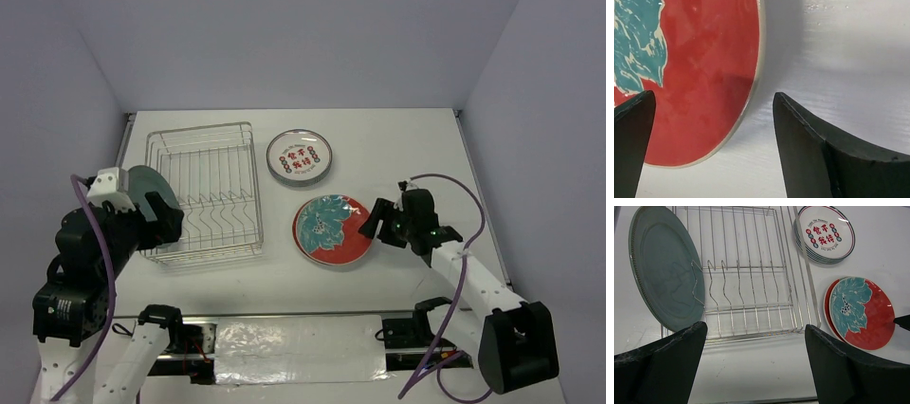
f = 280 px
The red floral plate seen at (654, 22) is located 9.0 centimeters from the end effector's fingertips.
